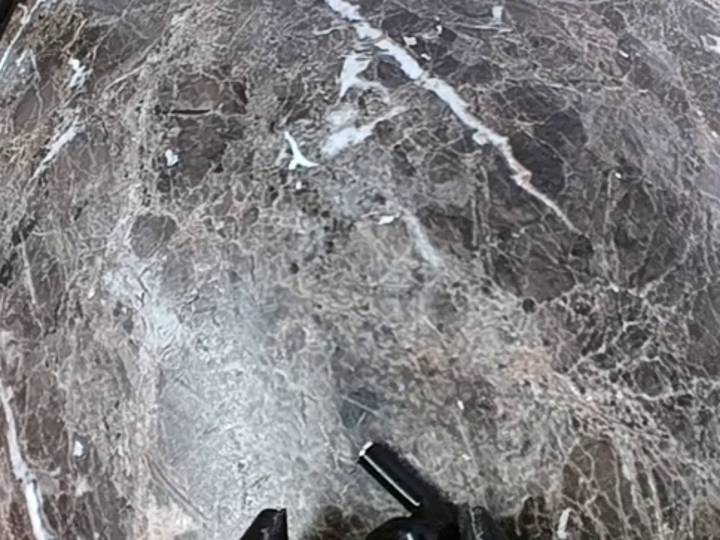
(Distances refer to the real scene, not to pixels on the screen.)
(1) dist the spot at (296, 29) to the spot at (569, 79)? Answer in a sentence.
Solution: Between the spot at (296, 29) and the spot at (569, 79), the distance is 99 mm.
(2) In this picture, how far from the camera is the spot at (569, 79)? Answer in a sentence.
Solution: The spot at (569, 79) has a depth from the camera of 139 mm.
(3) Is it the spot at (582, 436) or the spot at (296, 29) that's farther from the camera? Answer in a sentence.
Solution: Of the spot at (582, 436) and the spot at (296, 29), the camera is farther from the spot at (296, 29).
(4) the depth at the spot at (513, 203)? Answer in a sentence.
Solution: From where the picture was taken, the spot at (513, 203) is about 126 mm away.
(5) Which of the two, the spot at (29, 278) or the spot at (387, 351), is further from the camera? Answer in a sentence.
Solution: Of the spot at (29, 278) and the spot at (387, 351), the camera is farther from the spot at (29, 278).
(6) Estimate how far from the lens the spot at (314, 2) is. Answer in a sentence.
Solution: In this image, the depth of the spot at (314, 2) is roughly 180 mm.
